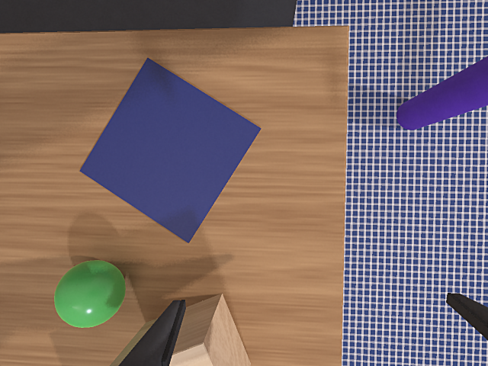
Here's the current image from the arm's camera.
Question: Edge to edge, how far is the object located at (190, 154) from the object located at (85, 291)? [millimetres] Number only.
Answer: 40

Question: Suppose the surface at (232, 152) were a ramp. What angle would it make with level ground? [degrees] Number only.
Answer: 0

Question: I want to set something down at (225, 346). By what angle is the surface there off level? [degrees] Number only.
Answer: 90

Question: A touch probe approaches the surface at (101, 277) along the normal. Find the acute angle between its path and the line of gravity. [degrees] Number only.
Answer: 62

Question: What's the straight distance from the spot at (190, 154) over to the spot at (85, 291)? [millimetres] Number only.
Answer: 110

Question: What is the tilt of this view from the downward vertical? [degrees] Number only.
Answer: 4

